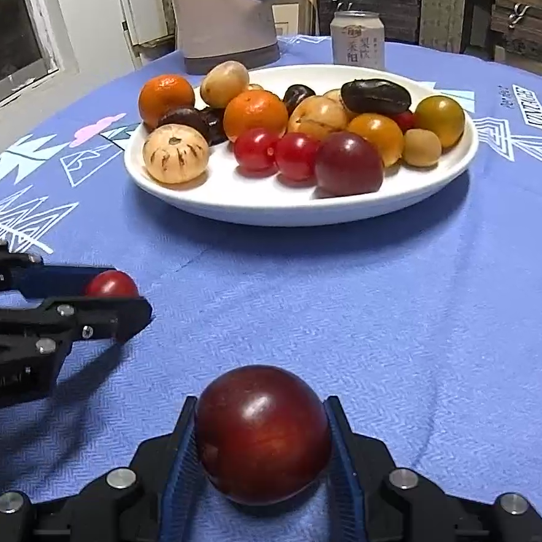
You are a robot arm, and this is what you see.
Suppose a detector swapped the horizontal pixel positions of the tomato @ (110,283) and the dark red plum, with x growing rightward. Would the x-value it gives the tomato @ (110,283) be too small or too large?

Too large

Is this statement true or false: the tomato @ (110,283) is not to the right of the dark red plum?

True

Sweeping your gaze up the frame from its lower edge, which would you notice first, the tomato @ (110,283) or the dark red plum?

The dark red plum

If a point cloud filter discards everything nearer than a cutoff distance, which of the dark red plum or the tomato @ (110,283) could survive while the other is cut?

The tomato

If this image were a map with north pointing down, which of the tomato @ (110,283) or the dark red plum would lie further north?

The dark red plum

